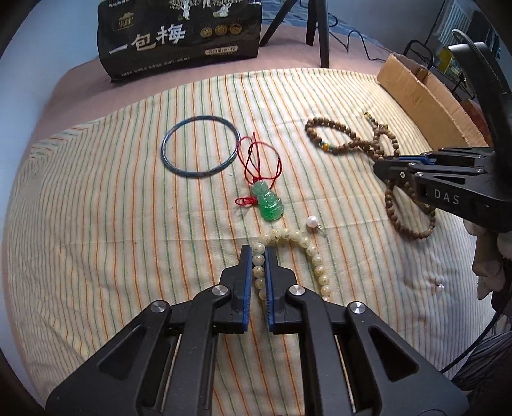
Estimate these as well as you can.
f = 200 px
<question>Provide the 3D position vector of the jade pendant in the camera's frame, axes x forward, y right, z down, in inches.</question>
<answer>5.5, 0.4, 0.1</answer>
